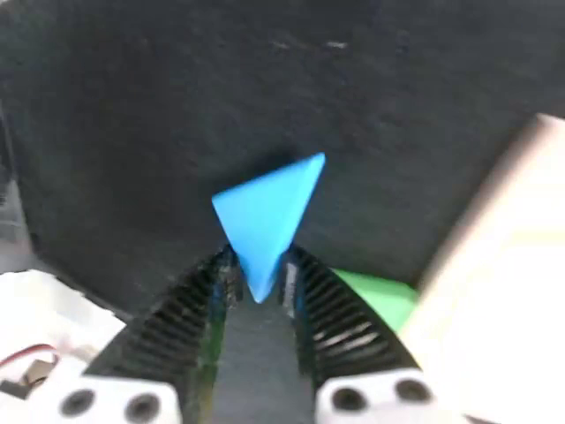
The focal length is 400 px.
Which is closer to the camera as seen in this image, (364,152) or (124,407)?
(124,407)

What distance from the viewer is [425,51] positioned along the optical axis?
0.10 metres

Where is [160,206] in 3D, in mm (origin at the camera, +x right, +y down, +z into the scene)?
(-40, 0, 137)

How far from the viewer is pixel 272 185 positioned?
0.11 metres

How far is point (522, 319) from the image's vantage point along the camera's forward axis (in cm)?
14.0

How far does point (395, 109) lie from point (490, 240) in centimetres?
5.1

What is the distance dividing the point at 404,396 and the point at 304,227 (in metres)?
0.07

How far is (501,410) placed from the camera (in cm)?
17.4

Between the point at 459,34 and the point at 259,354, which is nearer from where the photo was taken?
the point at 459,34

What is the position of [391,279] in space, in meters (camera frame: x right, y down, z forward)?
(0.041, 0.026, 0.144)

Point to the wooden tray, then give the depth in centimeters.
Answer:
(516, 266), 12.6 centimeters

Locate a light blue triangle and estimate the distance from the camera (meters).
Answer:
(267,220), 0.116 meters

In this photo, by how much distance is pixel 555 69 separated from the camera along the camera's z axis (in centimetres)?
9.4

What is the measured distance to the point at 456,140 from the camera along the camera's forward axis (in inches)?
4.26

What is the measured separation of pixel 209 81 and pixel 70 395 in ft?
0.26

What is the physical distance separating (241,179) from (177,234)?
3.5 cm

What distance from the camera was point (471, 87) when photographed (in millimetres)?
99

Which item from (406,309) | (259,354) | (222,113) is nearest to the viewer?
(222,113)

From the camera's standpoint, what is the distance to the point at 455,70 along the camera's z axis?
0.10m
